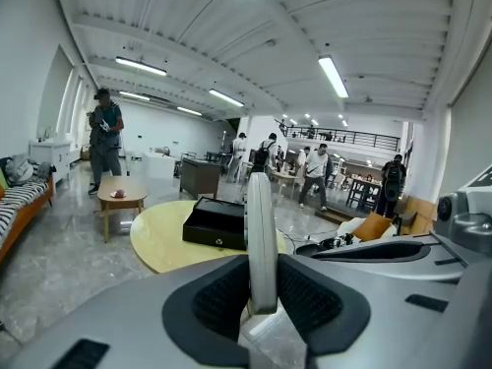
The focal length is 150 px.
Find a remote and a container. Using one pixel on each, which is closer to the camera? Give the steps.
Remote: pixel (261, 232), depth ≈ 10.3 cm
Container: pixel (215, 224), depth ≈ 61.3 cm
Compare the depths: 10.3 < 61.3
Closer: remote
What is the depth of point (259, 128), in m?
5.188
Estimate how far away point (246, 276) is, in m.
0.092
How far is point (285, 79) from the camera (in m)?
3.232
